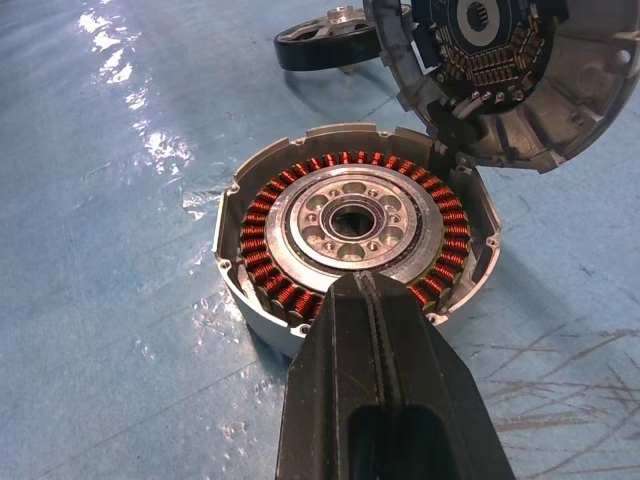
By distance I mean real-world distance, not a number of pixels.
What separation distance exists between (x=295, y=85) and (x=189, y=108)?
0.214 ft

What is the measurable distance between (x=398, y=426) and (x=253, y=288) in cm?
8.1

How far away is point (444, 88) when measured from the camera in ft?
0.445

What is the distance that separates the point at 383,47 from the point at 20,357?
17.6 centimetres

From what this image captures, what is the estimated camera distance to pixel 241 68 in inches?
10.16

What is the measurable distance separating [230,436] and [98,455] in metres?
0.041

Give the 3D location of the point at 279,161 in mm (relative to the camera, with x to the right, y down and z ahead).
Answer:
(-14, -32, 160)

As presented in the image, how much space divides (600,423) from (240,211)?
136 mm

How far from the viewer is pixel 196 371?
0.137m

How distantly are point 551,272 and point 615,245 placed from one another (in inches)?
1.25

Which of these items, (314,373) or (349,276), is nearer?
(314,373)

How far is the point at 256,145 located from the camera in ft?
0.686

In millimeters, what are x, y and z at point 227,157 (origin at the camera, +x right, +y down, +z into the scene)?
(-45, -44, 205)

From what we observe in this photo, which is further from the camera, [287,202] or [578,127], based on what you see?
[287,202]

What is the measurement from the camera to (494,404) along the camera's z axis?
124 mm

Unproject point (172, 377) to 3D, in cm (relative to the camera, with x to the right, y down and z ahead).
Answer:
(-4.9, 4.7, 13.6)

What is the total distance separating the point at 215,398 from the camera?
131mm

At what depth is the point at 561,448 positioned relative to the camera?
4.53 inches

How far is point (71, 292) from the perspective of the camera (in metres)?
0.160

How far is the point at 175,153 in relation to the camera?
21.0 centimetres

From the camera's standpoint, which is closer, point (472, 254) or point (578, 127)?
point (578, 127)

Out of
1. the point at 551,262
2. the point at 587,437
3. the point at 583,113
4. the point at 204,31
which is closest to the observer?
the point at 583,113

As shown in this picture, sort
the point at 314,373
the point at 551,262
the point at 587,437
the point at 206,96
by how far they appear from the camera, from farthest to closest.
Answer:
the point at 206,96
the point at 551,262
the point at 587,437
the point at 314,373
